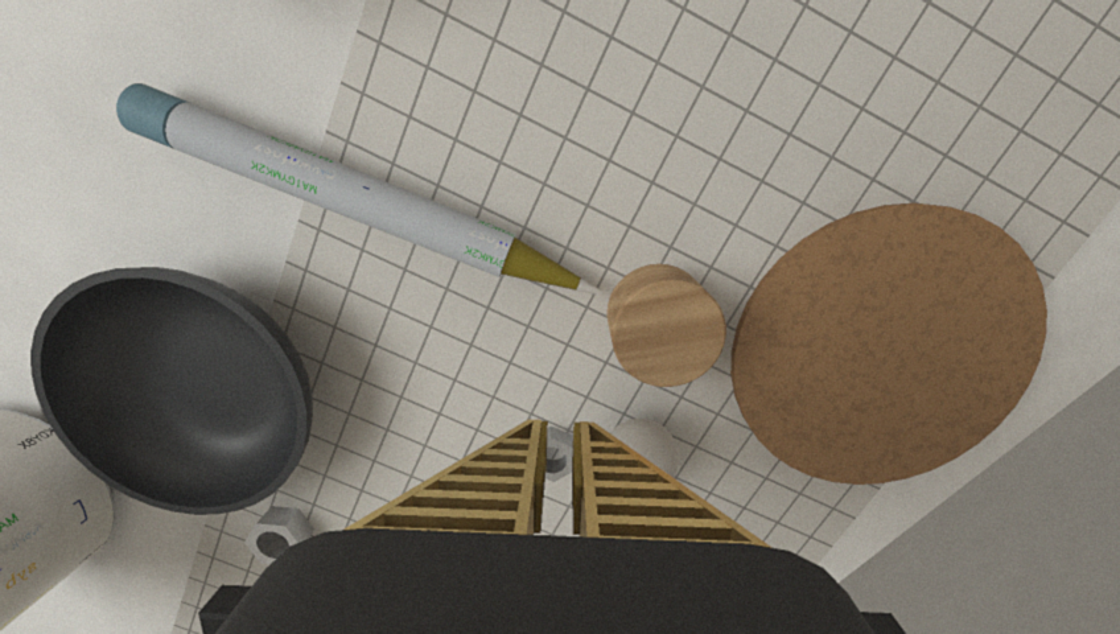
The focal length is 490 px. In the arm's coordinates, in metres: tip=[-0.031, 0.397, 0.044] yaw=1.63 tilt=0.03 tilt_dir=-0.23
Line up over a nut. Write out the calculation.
Nut: at (564, 461)
Where the gripper would land: (563, 370)
Offset right in the picture ≈ 0.002 m
Offset up in the picture ≈ -0.035 m
Picture right, in the arm's axes = (cos(yaw), sin(yaw)) = (cos(1.63), sin(1.63)) = (-0.059, 0.998)
Picture up, in the arm's axes = (-sin(yaw), cos(yaw)) = (-0.998, -0.059)
Move = offset right × picture right + offset up × picture up = 0.002 × (-0.059, 0.998) + (-0.035) × (-0.998, -0.059) = (0.035, 0.004) m
Target = tip + move = (-0.031, 0.397) + (0.035, 0.004) = (0.004, 0.401) m
Length of the move = √(0.035² + 0.004²) = 0.035 m
Lined up before the move (within 0.02 m)? 0.035 ≥ 0.02, so no
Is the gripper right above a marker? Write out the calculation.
Marker: at (336, 186)
Where the gripper would land: (563, 370)
Offset right in the picture ≈ -0.069 m
Offset up in the picture ≈ 0.061 m
Picture right, in the arm's axes = (cos(yaw), sin(yaw)) = (cos(1.63), sin(1.63)) = (-0.059, 0.998)
Picture up, in the arm's axes = (-sin(yaw), cos(yaw)) = (-0.998, -0.059)
Move = offset right × picture right + offset up × picture up = -0.069 × (-0.059, 0.998) + 0.061 × (-0.998, -0.059) = (-0.057, -0.072) m
Target = tip + move = (-0.031, 0.397) + (-0.057, -0.072) = (-0.088, 0.325) m
Length of the move = √((-0.057)² + (-0.072)²) = 0.092 m
Lined up (within 0.02 m)? 0.092 ≥ 0.02, so no
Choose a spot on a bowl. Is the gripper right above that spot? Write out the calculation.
Bowl: at (172, 388)
Where the gripper would land: (563, 370)
Offset right in the picture ≈ -0.140 m
Offset up in the picture ≈ -0.013 m
Picture right, in the arm's axes = (cos(yaw), sin(yaw)) = (cos(1.63), sin(1.63)) = (-0.059, 0.998)
Picture up, in the arm's axes = (-sin(yaw), cos(yaw)) = (-0.998, -0.059)
Move = offset right × picture right + offset up × picture up = -0.140 × (-0.059, 0.998) + (-0.013) × (-0.998, -0.059) = (0.021, -0.139) m
Target = tip + move = (-0.031, 0.397) + (0.021, -0.139) = (-0.010, 0.258) m
Length of the move = √(0.021² + (-0.139)²) = 0.141 m
Lined up (within 0.02 m)? 0.141 ≥ 0.02, so no
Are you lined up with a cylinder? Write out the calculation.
Cylinder: at (665, 325)
Where the gripper would land: (563, 370)
Offset right in the picture ≈ 0.029 m
Offset up in the picture ≈ 0.026 m
Picture right, in the arm's axes = (cos(yaw), sin(yaw)) = (cos(1.63), sin(1.63)) = (-0.059, 0.998)
Picture up, in the arm's axes = (-sin(yaw), cos(yaw)) = (-0.998, -0.059)
Move = offset right × picture right + offset up × picture up = 0.029 × (-0.059, 0.998) + 0.026 × (-0.998, -0.059) = (-0.028, 0.027) m
Target = tip + move = (-0.031, 0.397) + (-0.028, 0.027) = (-0.059, 0.424) m
Length of the move = √((-0.028)² + 0.027²) = 0.039 m
Lined up (within 0.02 m)? 0.039 ≥ 0.02, so no
